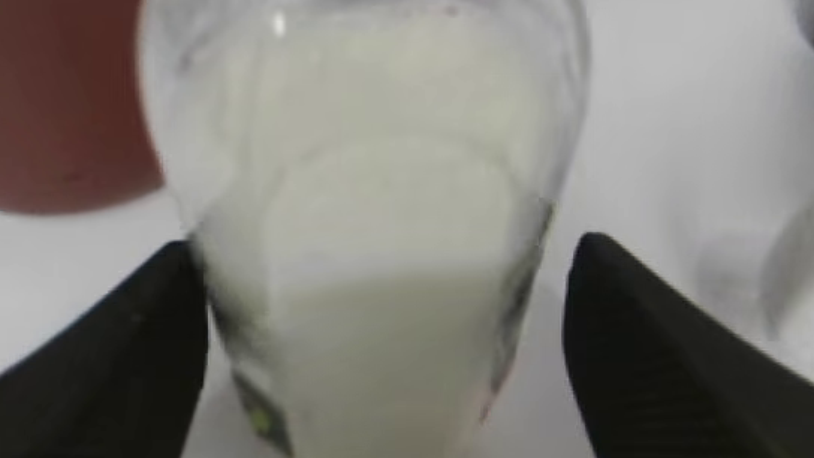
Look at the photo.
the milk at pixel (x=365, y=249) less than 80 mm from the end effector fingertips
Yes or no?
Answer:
Yes
